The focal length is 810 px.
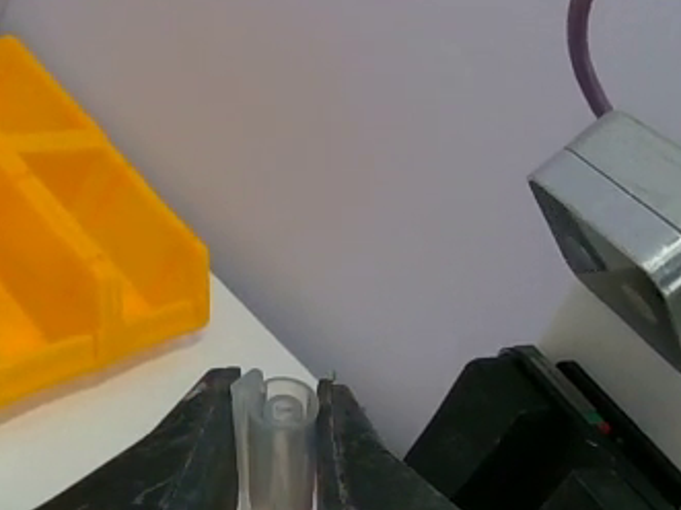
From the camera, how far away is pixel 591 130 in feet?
0.537

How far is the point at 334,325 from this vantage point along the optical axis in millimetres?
798

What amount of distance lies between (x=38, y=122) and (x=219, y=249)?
0.217 m

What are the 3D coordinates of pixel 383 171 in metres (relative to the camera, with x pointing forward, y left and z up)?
(0.746, -0.038, 0.075)

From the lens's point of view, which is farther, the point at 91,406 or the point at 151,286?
the point at 151,286

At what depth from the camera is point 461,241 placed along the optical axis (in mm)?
729

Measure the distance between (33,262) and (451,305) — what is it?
0.367 meters

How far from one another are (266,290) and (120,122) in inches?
9.41

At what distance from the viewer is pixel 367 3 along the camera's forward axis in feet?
2.371

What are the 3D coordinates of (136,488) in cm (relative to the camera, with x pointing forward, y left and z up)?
(8.9, 2.3, -2.7)

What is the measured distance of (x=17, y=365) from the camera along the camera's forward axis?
0.495m

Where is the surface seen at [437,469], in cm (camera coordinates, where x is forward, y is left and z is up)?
(18.3, -2.2, -4.9)

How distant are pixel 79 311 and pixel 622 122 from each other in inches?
18.77

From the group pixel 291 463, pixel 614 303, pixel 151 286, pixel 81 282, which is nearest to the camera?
pixel 291 463

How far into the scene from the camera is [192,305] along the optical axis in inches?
25.90

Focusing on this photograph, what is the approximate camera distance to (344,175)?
2.501 ft

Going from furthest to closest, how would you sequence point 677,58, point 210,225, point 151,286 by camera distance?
point 210,225
point 151,286
point 677,58

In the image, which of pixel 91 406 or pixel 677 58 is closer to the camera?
pixel 91 406

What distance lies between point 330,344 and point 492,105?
278 mm

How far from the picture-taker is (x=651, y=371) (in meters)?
0.170

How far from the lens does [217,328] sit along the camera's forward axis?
734 mm

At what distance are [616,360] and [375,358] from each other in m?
0.614

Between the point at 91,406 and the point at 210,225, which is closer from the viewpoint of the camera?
the point at 91,406
